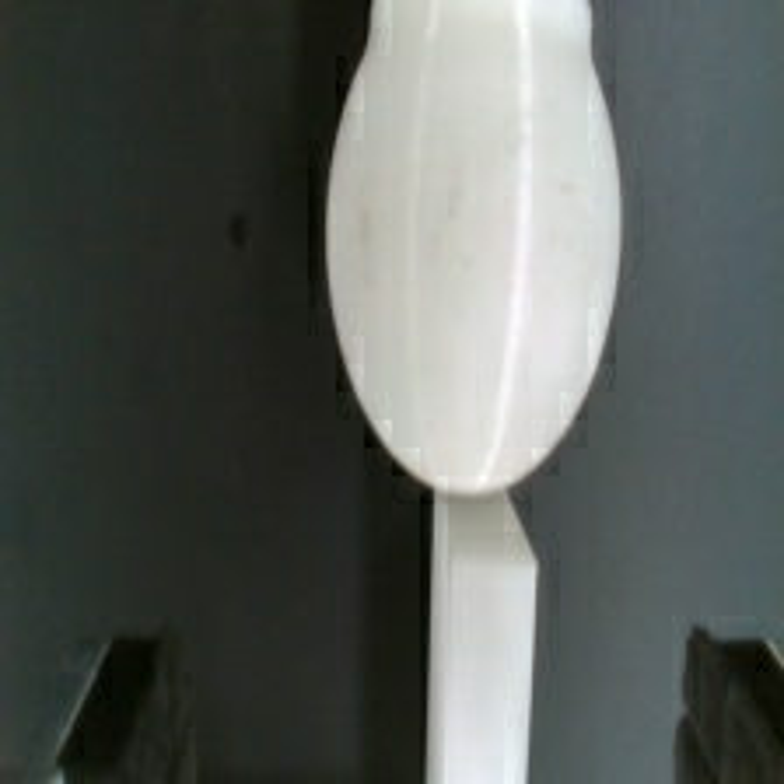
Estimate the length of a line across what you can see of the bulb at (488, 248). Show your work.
True span ≈ 5.6 cm
Edges: (327, 248), (617, 248)
Span in the image = 617 - 327 = 290 px
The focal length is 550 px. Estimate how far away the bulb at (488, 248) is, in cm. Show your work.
Distance from the camera = focal length × true span / span in the image = 550 × 5.6 / 290 = 10.6 cm
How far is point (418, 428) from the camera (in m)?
0.11
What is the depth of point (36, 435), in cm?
15.1
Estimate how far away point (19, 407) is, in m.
0.15
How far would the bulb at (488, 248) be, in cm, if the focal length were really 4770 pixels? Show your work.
Distance from the camera = focal length × true span / span in the image = 4770 × 5.6 / 290 = 92.1 cm
